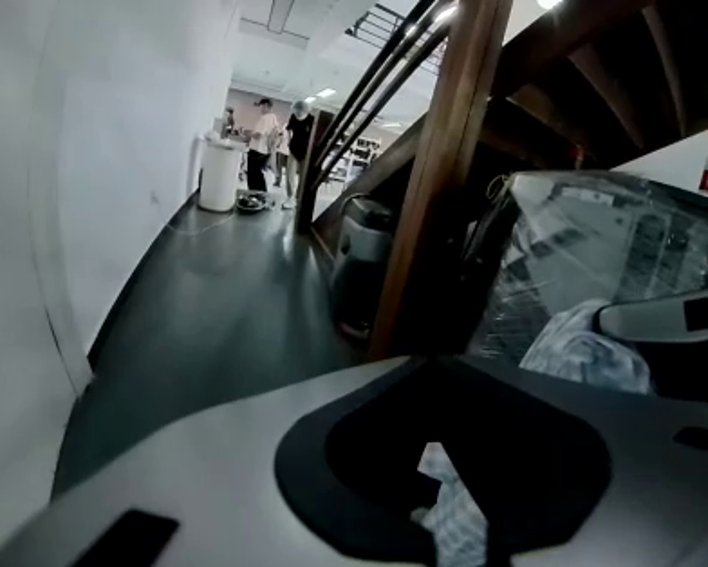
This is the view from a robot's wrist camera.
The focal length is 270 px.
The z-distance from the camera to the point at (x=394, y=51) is 4.0 ft.
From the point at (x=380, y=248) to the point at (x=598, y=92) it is 3.8 ft.
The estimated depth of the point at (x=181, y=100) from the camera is 5.7 ft.
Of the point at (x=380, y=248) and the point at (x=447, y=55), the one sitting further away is the point at (x=380, y=248).
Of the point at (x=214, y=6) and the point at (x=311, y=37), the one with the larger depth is the point at (x=311, y=37).
